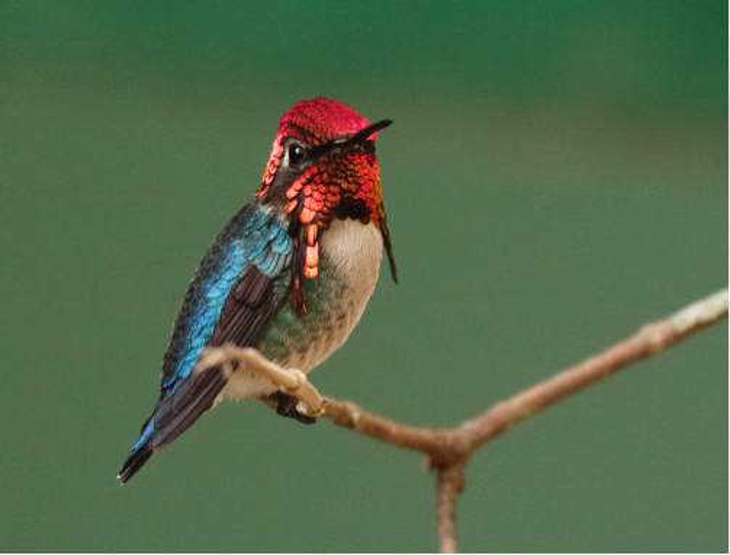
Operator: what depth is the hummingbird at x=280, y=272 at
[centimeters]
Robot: 15 cm
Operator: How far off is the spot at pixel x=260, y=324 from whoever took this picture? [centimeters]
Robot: 15 cm
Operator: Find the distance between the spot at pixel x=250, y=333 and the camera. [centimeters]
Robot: 15 cm
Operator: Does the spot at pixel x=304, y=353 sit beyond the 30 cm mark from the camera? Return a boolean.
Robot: false
